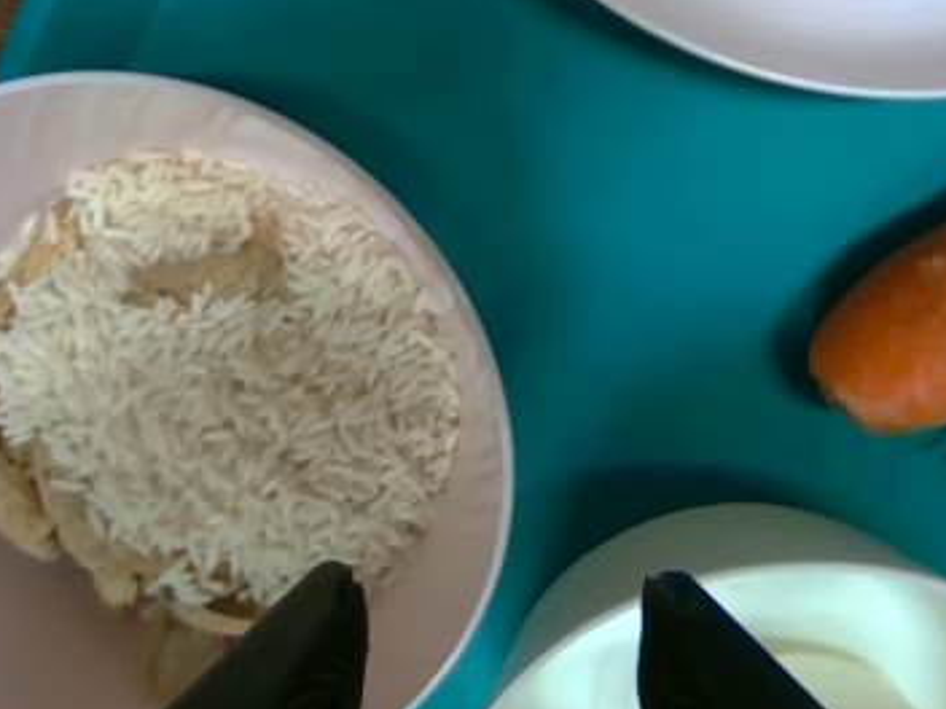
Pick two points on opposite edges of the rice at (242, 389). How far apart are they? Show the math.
Real size ≈ 9.1 cm
Opposite edges: (62, 205), (404, 555)
Size in pixels = √((404 - 62)² + (555 - 205)²) = 489 px
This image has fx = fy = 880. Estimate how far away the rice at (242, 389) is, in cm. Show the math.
Distance = focal length × real size / size in pixels = 880 × 9.1 / 489 = 16.4 cm
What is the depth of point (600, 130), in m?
0.168
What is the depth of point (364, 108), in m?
0.169
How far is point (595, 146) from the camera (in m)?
0.169
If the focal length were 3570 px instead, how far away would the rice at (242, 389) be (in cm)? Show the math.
Distance = focal length × real size / size in pixels = 3570 × 9.1 / 489 = 66.4 cm
